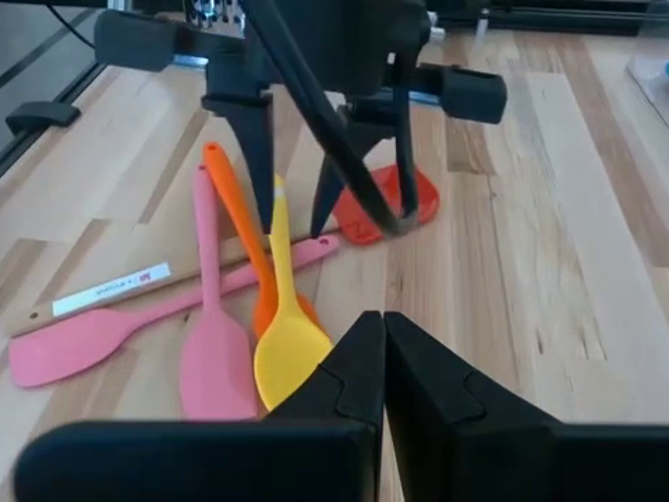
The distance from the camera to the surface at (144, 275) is 29 cm.
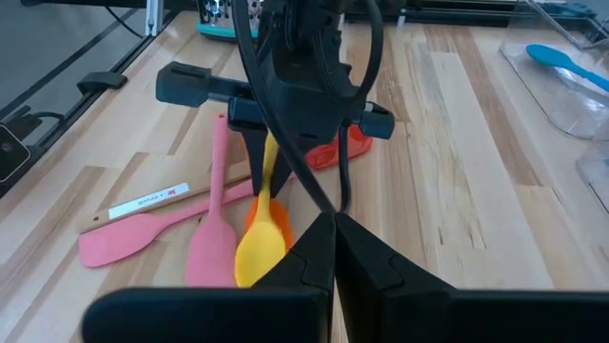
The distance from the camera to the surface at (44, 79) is 192 cm.
